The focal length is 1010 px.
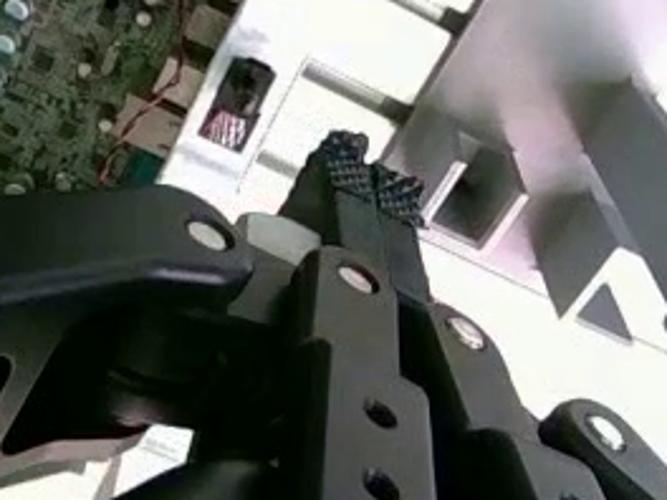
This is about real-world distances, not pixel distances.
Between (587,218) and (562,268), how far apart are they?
22mm

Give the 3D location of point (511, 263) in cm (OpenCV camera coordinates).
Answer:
(7.2, 0.6, 41.8)

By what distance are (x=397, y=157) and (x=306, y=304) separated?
28.5cm

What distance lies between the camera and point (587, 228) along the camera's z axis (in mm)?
390

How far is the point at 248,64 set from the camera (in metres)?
0.199

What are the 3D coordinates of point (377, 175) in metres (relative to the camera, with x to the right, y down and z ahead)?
(0.007, -0.012, 0.165)

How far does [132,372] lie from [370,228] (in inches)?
1.97

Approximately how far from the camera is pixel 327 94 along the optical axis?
38.3 cm

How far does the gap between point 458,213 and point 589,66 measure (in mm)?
72

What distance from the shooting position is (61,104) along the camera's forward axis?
0.360 m

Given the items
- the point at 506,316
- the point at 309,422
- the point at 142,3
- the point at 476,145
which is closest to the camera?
the point at 309,422

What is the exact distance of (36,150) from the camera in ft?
1.205

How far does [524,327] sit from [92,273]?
1.173 ft

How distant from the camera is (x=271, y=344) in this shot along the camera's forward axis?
112 mm

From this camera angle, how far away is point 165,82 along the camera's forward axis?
327 mm

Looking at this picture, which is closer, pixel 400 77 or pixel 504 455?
pixel 504 455

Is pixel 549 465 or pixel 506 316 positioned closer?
pixel 549 465

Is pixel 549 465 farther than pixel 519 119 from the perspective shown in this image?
No

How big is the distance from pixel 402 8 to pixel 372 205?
22.7cm

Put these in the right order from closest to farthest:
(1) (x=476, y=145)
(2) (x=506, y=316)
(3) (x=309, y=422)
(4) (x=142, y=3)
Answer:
1. (3) (x=309, y=422)
2. (4) (x=142, y=3)
3. (1) (x=476, y=145)
4. (2) (x=506, y=316)

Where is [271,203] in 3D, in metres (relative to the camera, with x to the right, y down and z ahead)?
(-0.025, -0.019, 0.406)

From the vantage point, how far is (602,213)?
0.385 m

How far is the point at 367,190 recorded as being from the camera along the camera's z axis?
0.519 feet
